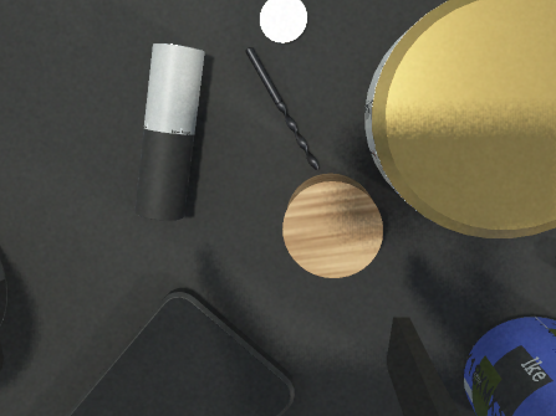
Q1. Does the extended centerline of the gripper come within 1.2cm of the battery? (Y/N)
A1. N

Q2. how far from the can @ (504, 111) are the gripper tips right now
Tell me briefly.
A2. The Euclidean distance from the gripper fingertips to the can @ (504, 111) is 12.4cm.

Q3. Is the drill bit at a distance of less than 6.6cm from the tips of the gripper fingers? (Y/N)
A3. N

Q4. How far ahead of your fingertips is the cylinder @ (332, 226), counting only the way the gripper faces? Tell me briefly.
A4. In the gripper's forward direction, the gap from the tips to the cylinder @ (332, 226) measures 7.7cm.

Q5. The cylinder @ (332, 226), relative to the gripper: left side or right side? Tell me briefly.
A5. Relative to my fingers, the cylinder @ (332, 226) is on my right.

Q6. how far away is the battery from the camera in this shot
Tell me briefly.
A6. The z-distance from the camera to the battery is 19.5cm.

